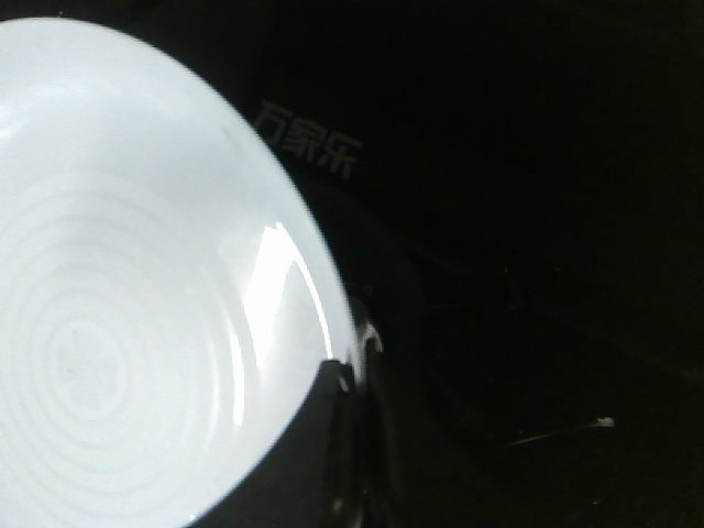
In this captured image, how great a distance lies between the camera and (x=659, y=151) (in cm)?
18.2

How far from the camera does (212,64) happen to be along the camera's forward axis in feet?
0.703

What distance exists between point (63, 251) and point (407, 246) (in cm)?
10.9

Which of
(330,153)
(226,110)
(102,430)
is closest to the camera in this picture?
(226,110)

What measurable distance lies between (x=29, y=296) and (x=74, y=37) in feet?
0.225

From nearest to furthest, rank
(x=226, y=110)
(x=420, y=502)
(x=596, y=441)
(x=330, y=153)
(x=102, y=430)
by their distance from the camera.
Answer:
(x=420, y=502) < (x=226, y=110) < (x=102, y=430) < (x=596, y=441) < (x=330, y=153)

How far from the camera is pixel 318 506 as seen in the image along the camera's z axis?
65mm

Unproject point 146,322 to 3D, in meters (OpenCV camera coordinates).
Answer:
(-0.052, 0.019, 0.141)

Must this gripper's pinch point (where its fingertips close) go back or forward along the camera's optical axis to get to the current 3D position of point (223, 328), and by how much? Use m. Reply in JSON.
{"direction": "forward", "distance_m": 0.020}

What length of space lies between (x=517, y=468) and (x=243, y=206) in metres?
0.128

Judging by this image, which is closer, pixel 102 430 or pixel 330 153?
pixel 102 430

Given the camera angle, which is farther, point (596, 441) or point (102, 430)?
point (596, 441)

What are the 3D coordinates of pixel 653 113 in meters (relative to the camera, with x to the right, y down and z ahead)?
(0.102, -0.046, 0.183)

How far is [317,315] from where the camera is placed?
125 mm

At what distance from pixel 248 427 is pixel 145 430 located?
0.094ft

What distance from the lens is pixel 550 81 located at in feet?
0.623

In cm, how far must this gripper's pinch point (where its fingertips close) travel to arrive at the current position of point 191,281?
5.4

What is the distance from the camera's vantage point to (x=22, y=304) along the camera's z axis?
5.79 inches

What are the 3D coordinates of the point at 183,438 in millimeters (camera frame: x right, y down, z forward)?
(-43, 48, 140)

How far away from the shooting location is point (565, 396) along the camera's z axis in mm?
181

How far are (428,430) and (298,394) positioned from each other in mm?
53

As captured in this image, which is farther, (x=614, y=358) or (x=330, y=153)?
(x=330, y=153)

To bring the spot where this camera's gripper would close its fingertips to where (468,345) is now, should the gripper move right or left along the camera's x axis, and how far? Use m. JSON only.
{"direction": "right", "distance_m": 0.039}

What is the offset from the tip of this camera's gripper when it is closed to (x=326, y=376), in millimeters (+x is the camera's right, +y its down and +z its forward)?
(-7, -8, -14)

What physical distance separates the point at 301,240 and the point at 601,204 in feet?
0.372

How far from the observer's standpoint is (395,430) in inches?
3.27

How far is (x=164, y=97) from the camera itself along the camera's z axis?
127mm
